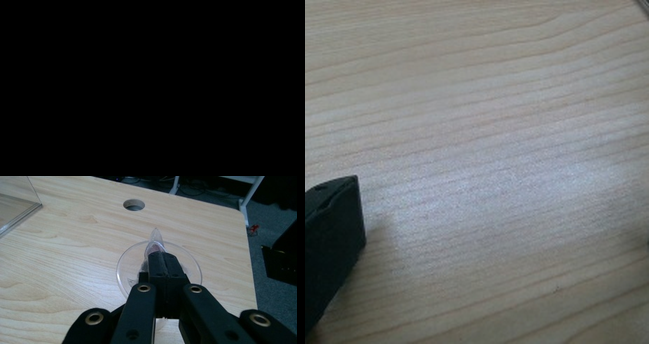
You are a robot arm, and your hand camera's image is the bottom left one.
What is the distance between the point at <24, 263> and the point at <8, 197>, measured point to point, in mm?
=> 122 mm
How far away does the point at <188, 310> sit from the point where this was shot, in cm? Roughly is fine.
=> 7 cm
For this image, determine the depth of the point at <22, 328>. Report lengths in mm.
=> 175 mm
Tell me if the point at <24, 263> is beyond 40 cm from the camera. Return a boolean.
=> false
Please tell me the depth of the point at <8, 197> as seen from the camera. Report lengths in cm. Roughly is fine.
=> 26 cm
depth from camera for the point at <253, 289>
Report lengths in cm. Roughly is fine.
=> 23 cm
